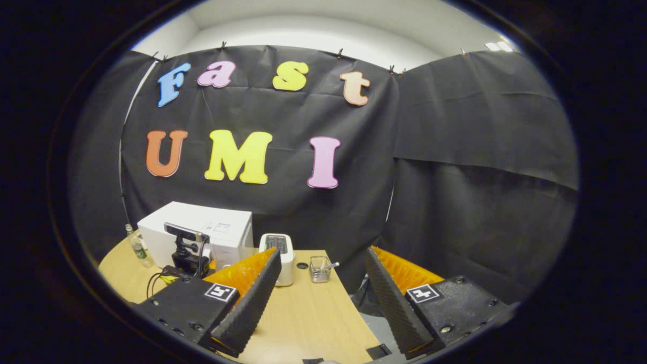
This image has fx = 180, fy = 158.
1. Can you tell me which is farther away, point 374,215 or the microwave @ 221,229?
point 374,215
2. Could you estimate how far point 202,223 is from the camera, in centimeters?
48.5
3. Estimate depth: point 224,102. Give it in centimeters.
71.2
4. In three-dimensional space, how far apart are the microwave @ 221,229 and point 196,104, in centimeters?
74.6
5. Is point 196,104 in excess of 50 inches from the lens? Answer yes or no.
no
